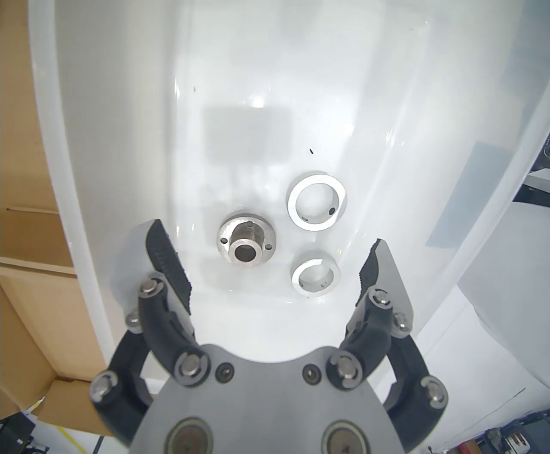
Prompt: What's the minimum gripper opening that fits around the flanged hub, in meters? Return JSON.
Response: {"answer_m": 0.055}

